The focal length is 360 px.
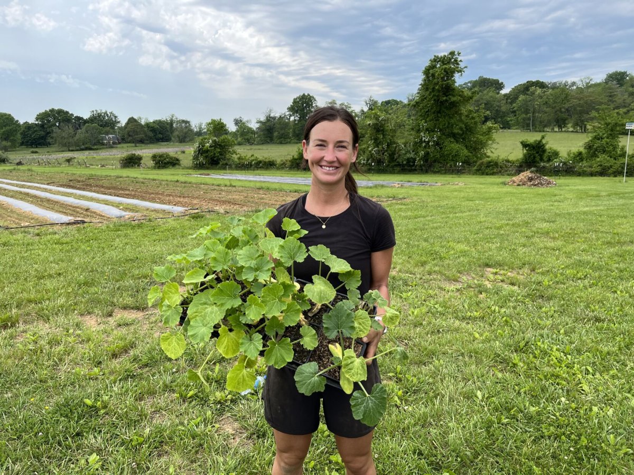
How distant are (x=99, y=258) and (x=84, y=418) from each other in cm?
390

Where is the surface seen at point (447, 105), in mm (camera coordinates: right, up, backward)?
(12464, 12666, -34438)

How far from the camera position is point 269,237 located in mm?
1312

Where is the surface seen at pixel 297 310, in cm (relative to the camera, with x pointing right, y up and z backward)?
(-6, -22, -110)

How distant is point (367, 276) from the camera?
1659mm

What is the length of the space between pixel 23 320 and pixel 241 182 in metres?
21.1

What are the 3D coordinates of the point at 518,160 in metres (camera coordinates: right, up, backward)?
(16.76, 6.41, -30.00)

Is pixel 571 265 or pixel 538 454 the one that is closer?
pixel 538 454

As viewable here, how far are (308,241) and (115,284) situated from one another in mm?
3959

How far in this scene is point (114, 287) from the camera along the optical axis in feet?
14.7

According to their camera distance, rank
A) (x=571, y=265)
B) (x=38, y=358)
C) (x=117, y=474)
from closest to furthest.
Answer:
(x=117, y=474) → (x=38, y=358) → (x=571, y=265)

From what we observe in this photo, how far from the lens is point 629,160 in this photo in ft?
85.6

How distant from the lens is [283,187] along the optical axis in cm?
2028

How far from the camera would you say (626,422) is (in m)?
2.33

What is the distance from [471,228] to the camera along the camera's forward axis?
7.93 meters

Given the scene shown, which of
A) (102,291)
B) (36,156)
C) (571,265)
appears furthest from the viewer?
(36,156)

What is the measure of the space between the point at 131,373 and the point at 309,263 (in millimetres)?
2148

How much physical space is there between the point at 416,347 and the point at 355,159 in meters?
2.22

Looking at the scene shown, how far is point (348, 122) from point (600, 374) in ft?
9.42

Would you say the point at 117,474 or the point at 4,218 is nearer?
the point at 117,474

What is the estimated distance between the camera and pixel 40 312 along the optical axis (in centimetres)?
374

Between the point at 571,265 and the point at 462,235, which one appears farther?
the point at 462,235

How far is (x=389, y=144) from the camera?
3412 cm
